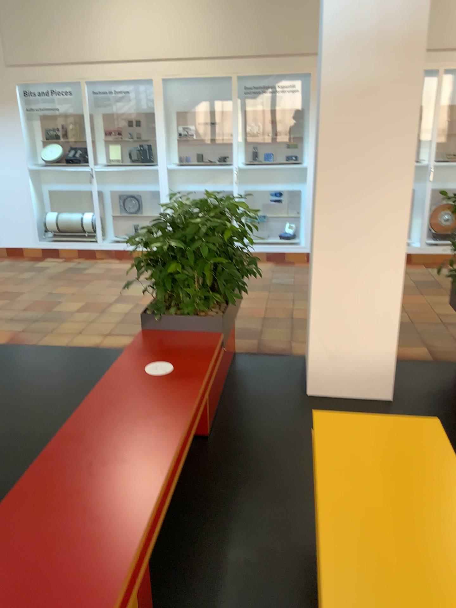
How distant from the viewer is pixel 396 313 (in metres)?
2.89

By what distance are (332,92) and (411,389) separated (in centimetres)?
182

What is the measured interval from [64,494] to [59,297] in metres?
3.49

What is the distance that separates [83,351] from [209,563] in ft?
7.24

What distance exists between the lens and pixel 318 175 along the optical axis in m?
2.70

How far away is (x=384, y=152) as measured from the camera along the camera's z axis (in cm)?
260

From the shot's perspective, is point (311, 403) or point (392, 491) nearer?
point (392, 491)

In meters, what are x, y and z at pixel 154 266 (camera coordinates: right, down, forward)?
(-0.43, -0.19, 3.03)

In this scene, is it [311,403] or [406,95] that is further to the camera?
[311,403]

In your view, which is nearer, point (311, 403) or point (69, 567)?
point (69, 567)

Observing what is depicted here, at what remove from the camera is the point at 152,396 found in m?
2.25

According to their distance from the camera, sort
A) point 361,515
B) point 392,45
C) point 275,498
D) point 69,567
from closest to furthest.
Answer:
1. point 69,567
2. point 361,515
3. point 275,498
4. point 392,45

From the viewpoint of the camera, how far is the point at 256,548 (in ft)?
6.54

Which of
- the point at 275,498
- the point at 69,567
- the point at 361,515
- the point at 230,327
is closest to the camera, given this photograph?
the point at 69,567

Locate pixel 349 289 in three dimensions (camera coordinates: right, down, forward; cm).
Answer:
(69, -4, 287)

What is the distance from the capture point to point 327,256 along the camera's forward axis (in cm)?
284

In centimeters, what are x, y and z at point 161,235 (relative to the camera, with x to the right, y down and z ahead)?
(-38, -37, 297)

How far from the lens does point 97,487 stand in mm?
1683

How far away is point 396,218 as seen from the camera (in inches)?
106

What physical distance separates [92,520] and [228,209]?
2072 millimetres

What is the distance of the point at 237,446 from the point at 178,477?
39 cm

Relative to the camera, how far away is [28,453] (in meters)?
2.61

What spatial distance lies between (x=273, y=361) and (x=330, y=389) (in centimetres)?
64
